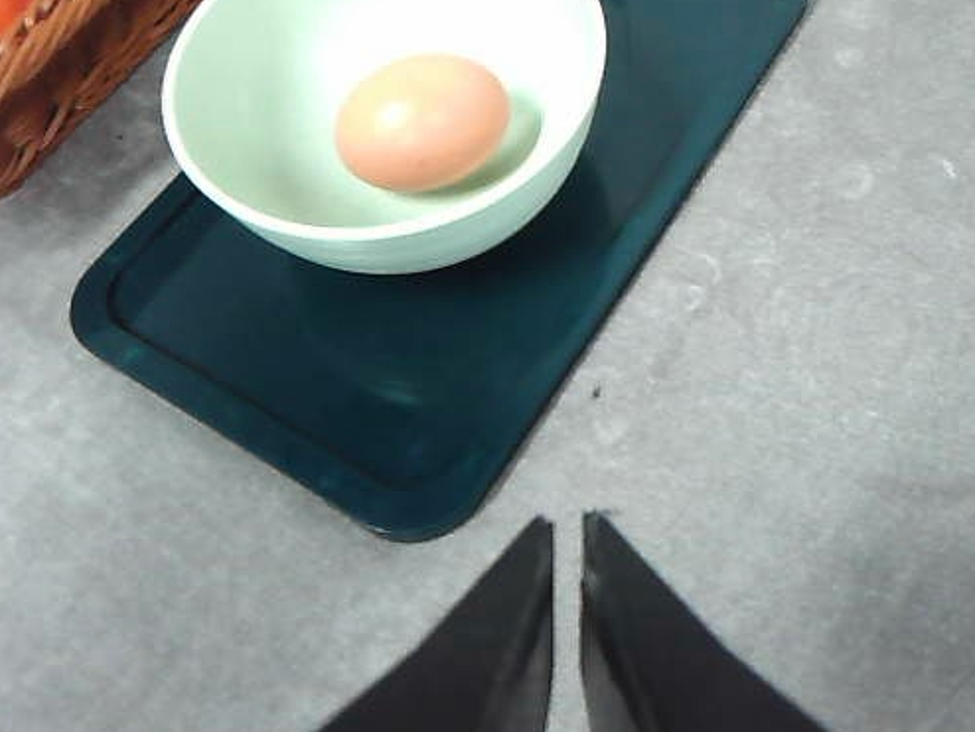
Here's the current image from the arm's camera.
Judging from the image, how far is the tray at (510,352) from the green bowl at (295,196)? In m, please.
0.09 m.

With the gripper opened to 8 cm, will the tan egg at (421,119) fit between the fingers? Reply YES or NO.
YES.

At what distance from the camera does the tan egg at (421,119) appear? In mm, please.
286 mm.

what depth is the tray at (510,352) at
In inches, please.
11 in.

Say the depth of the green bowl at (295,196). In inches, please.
12 in.

